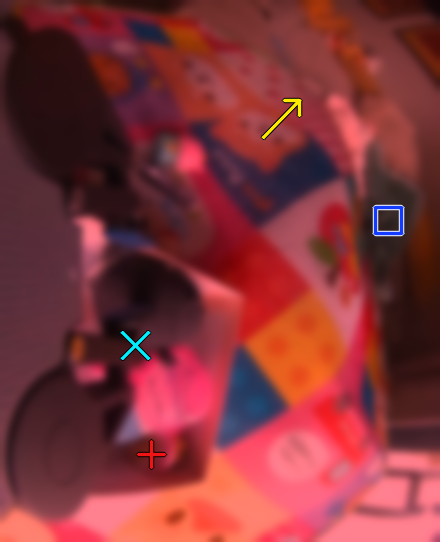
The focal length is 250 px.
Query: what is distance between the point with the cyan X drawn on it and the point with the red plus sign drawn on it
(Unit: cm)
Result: My estimate is 16.4 cm.
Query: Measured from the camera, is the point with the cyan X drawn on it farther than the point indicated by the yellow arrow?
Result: no
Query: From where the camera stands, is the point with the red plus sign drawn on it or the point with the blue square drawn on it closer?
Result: The point with the red plus sign drawn on it is nearer.
